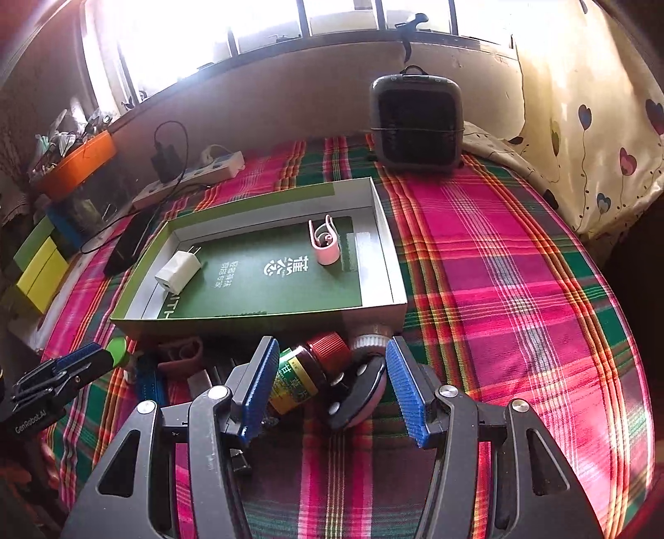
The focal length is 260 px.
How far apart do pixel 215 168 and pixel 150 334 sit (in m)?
0.33

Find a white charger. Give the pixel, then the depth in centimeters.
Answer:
[179,271], 21.3 centimeters

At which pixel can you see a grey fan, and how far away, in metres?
[415,125], 0.257 metres

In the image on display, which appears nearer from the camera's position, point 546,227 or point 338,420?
point 338,420

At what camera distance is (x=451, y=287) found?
0.18 m

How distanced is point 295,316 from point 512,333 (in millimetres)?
150

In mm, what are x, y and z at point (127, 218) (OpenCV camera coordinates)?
(-446, -131, 417)

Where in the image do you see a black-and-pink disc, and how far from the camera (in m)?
[358, 391], 0.121 m

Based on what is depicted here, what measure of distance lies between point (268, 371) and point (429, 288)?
0.442ft

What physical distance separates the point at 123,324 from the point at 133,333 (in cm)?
1.5

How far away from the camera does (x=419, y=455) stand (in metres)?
0.11

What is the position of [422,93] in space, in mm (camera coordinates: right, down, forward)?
(107, -215, 226)

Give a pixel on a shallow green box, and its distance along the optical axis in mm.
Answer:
(257, 321), 149 mm

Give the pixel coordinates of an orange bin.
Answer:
[72,166]

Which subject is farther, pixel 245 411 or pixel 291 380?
pixel 291 380

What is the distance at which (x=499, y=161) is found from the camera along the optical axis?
313 mm

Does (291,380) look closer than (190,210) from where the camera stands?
Yes

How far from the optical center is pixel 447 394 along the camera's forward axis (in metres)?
0.07

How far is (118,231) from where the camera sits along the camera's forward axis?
38.2cm

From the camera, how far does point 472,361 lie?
0.14 meters

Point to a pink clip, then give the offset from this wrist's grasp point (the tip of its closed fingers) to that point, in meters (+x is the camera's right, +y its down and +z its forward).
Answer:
(325, 244), offset (-0.005, -0.065, 0.088)

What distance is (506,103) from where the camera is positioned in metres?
0.33

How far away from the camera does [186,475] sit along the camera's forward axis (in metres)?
0.11
